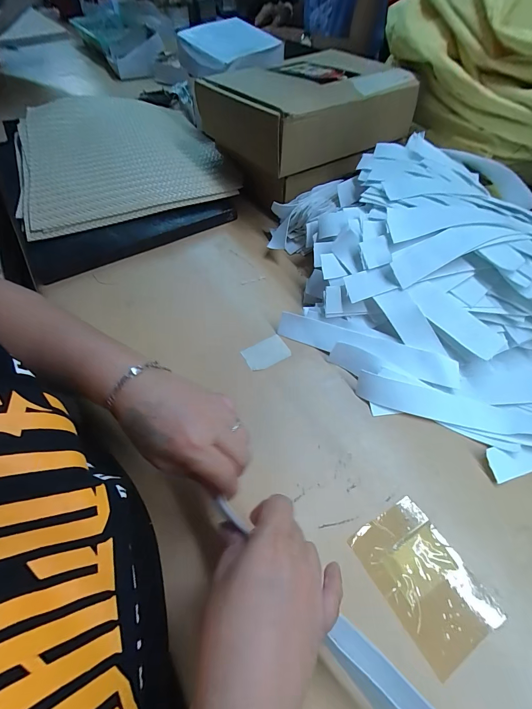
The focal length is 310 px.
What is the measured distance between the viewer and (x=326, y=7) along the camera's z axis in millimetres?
943

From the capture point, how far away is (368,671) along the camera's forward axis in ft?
0.62

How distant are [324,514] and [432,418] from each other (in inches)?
5.86

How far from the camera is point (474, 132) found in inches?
17.58

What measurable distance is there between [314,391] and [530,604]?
0.784 feet

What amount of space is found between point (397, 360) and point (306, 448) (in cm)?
13.7

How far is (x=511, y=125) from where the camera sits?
411mm

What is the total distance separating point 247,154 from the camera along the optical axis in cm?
46.1

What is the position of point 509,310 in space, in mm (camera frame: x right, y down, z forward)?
(253, -46, 322)

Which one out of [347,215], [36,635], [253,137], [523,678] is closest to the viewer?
[36,635]

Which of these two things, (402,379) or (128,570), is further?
(402,379)

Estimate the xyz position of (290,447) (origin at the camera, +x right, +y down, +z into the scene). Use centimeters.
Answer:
(2.5, 9.2, 30.9)

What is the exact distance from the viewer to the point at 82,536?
0.18 meters

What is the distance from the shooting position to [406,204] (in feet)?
1.15

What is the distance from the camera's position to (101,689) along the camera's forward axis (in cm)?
16.3

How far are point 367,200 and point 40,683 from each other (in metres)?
0.47

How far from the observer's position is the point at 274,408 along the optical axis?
33.0cm

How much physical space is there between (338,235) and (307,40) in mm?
906

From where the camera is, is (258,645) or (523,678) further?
(523,678)

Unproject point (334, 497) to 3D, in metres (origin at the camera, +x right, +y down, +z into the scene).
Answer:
(0.063, 0.131, 0.286)

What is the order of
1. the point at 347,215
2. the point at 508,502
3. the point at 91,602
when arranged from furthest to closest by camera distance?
the point at 347,215 > the point at 508,502 > the point at 91,602

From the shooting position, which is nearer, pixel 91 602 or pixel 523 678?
pixel 91 602

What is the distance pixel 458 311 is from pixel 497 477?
0.541 feet
